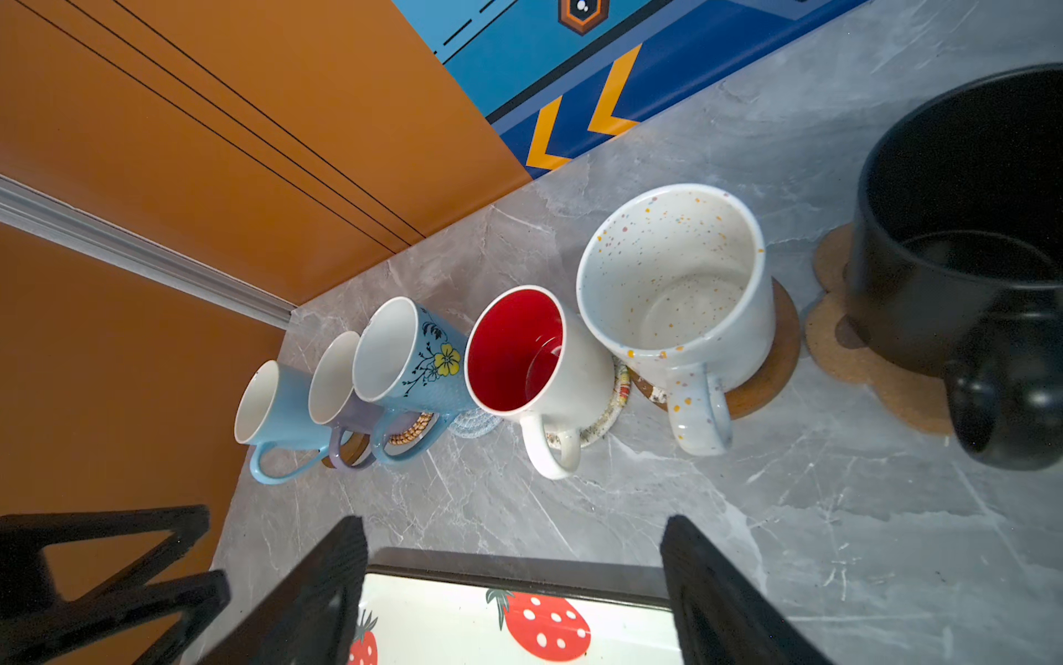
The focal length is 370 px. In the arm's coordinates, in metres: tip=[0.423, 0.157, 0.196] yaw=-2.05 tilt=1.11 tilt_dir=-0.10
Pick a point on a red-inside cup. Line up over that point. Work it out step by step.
Red-inside cup: at (518, 336)
Spot straight below the gripper: (694, 541)
Error right in the picture ≈ -0.092 m
Error up in the picture ≈ 0.136 m
Picture right, in the arm's axes = (cos(yaw), sin(yaw)) = (cos(-2.05), sin(-2.05)) = (-0.461, -0.887)
Picture up, in the arm's axes = (-sin(yaw), cos(yaw)) = (0.887, -0.461)
Move = error right · picture right + error up · picture up = -0.092 · (-0.461, -0.887) + 0.136 · (0.887, -0.461) = (0.163, 0.019) m
New position = tip + move = (0.423, 0.157) + (0.163, 0.019) = (0.586, 0.176) m
Length of the move = √(0.163² + 0.019²) = 0.164 m
Lined up before the move (within 0.02 m)? 0.164 ≥ 0.02, so no
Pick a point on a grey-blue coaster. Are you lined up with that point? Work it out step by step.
Grey-blue coaster: at (474, 423)
Spot straight below the gripper: (694, 541)
Error right in the picture ≈ -0.175 m
Error up in the picture ≈ 0.094 m
Picture right, in the arm's axes = (cos(yaw), sin(yaw)) = (cos(-2.05), sin(-2.05)) = (-0.461, -0.887)
Picture up, in the arm's axes = (-sin(yaw), cos(yaw)) = (0.887, -0.461)
Move = error right · picture right + error up · picture up = -0.175 · (-0.461, -0.887) + 0.094 · (0.887, -0.461) = (0.164, 0.112) m
New position = tip + move = (0.423, 0.157) + (0.164, 0.112) = (0.587, 0.269) m
Length of the move = √(0.164² + 0.112²) = 0.199 m
Lined up (within 0.02 m)? 0.199 ≥ 0.02, so no
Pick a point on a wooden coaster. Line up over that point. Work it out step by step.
Wooden coaster: at (765, 384)
Spot straight below the gripper: (694, 541)
Error right in the picture ≈ 0.060 m
Error up in the picture ≈ 0.076 m
Picture right, in the arm's axes = (cos(yaw), sin(yaw)) = (cos(-2.05), sin(-2.05)) = (-0.461, -0.887)
Picture up, in the arm's axes = (-sin(yaw), cos(yaw)) = (0.887, -0.461)
Move = error right · picture right + error up · picture up = 0.060 · (-0.461, -0.887) + 0.076 · (0.887, -0.461) = (0.040, -0.088) m
New position = tip + move = (0.423, 0.157) + (0.040, -0.088) = (0.463, 0.069) m
Length of the move = √(0.040² + (-0.088)²) = 0.097 m
Lined up before the move (within 0.02 m)? 0.097 ≥ 0.02, so no
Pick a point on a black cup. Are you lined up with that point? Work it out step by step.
Black cup: at (958, 239)
Spot straight below the gripper: (694, 541)
Error right in the picture ≈ 0.162 m
Error up in the picture ≈ 0.127 m
Picture right, in the arm's axes = (cos(yaw), sin(yaw)) = (cos(-2.05), sin(-2.05)) = (-0.461, -0.887)
Picture up, in the arm's axes = (-sin(yaw), cos(yaw)) = (0.887, -0.461)
Move = error right · picture right + error up · picture up = 0.162 · (-0.461, -0.887) + 0.127 · (0.887, -0.461) = (0.038, -0.202) m
New position = tip + move = (0.423, 0.157) + (0.038, -0.202) = (0.461, -0.045) m
Length of the move = √(0.038² + (-0.202)²) = 0.206 m
Lined up (within 0.02 m)? 0.206 ≥ 0.02, so no
